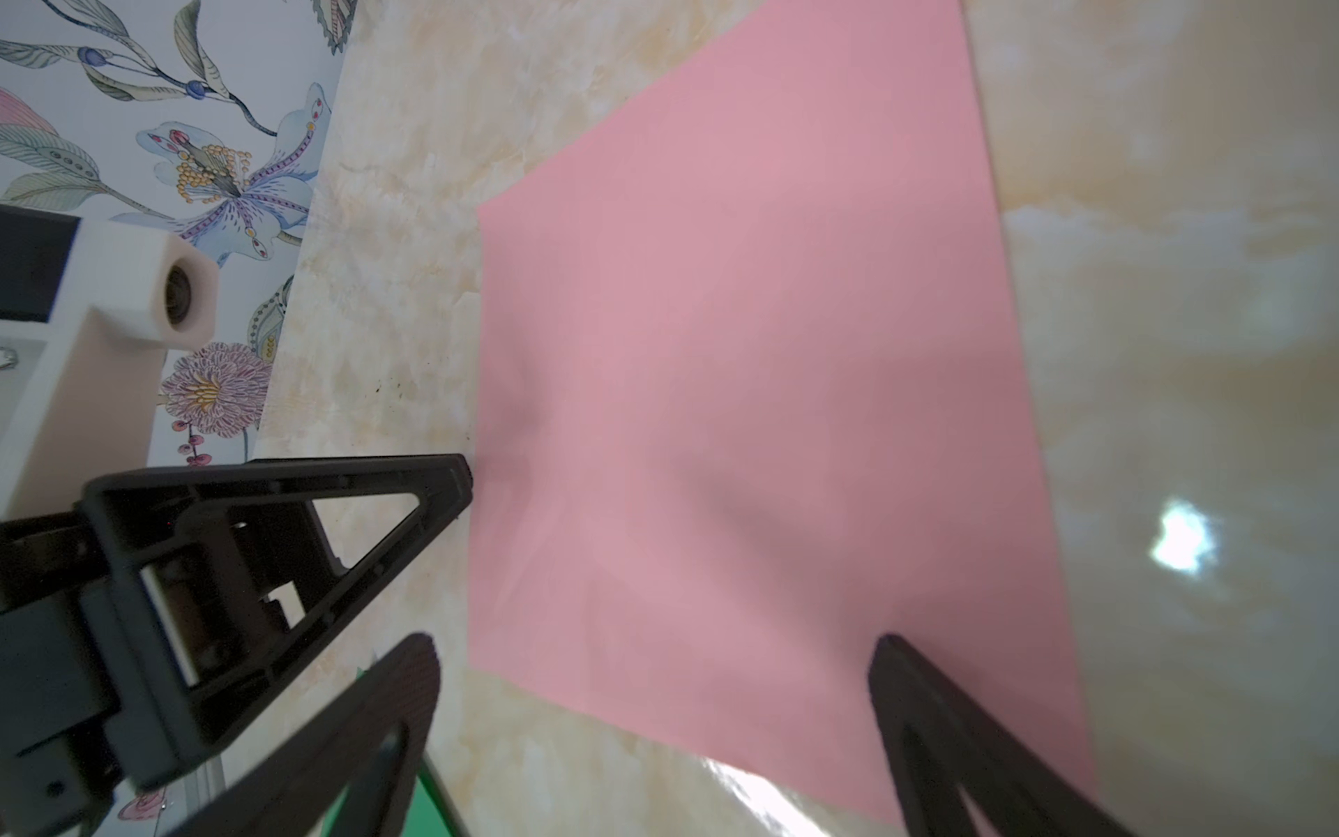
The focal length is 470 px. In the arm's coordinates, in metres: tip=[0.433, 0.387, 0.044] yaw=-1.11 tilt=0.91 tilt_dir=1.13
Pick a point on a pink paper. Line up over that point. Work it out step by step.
Pink paper: at (760, 486)
Where the gripper would land: (728, 639)
Error right in the image ~ 0.011 m
Error up in the image ~ 0.035 m
Image right, in the arm's axes = (cos(yaw), sin(yaw)) = (cos(-1.11), sin(-1.11)) = (0.445, -0.896)
Image up, in the arm's axes = (-sin(yaw), cos(yaw)) = (0.896, 0.445)
Move = error right * image right + error up * image up = 0.011 * (0.445, -0.896) + 0.035 * (0.896, 0.445) = (0.036, 0.006) m
Goal = tip + move = (0.433, 0.387) + (0.036, 0.006) = (0.469, 0.393) m
Distance to move = sqrt(0.036**2 + 0.006**2) = 0.036 m
Already lined up (within 0.02 m)? 0.036 >= 0.02, so no
